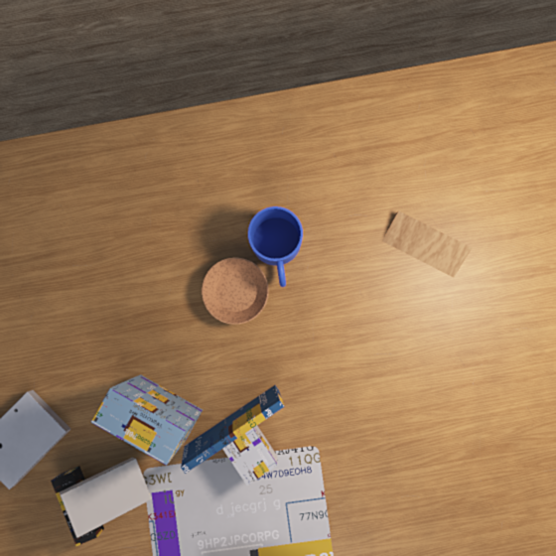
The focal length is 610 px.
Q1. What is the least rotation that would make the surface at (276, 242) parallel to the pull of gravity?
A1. Approx. 90°

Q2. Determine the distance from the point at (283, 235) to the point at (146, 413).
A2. Approx. 0.346 metres

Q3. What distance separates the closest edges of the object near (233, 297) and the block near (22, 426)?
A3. Approx. 0.284 metres

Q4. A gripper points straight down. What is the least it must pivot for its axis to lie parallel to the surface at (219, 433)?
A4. Approx. 11°

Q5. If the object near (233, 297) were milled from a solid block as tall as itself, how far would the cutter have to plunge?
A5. Approx. 0.022 metres

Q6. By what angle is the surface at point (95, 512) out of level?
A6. Approx. 25°

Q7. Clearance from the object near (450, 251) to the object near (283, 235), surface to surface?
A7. Approx. 0.127 metres

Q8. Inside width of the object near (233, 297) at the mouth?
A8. Approx. 0.098 metres

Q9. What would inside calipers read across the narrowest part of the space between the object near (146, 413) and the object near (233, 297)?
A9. Approx. 0.135 metres

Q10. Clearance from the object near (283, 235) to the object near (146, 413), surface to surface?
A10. Approx. 0.225 metres

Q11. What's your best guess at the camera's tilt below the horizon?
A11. Approx. 87°

